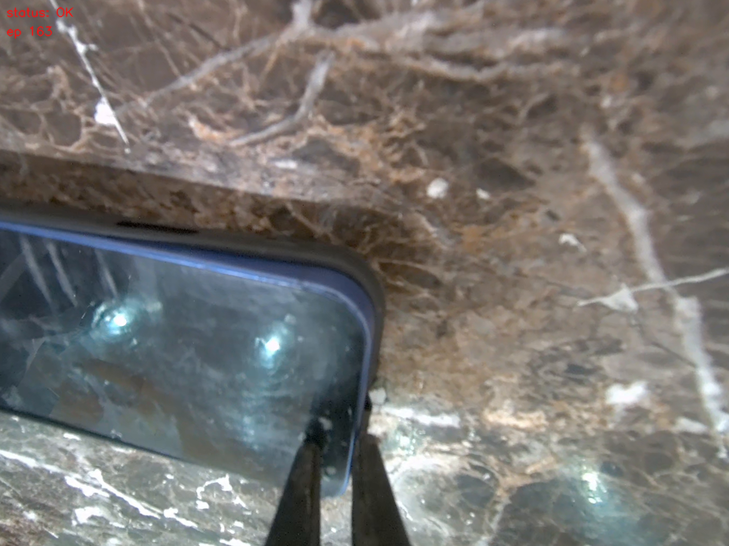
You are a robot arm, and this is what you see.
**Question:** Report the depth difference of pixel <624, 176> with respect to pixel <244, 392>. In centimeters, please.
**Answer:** -2.4 cm.

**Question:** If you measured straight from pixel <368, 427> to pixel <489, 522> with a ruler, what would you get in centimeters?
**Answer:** 5.4 cm.

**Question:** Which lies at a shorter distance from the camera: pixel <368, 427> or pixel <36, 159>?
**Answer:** Pixel <36, 159>.

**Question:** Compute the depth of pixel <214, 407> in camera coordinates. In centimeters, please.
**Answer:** 9.8 cm.

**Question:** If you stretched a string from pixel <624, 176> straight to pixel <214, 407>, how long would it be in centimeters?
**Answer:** 10.8 cm.

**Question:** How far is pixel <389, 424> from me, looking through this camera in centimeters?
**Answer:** 10.9 cm.

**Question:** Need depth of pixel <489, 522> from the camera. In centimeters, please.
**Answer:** 12.5 cm.

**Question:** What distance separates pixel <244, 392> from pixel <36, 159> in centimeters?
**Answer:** 7.4 cm.

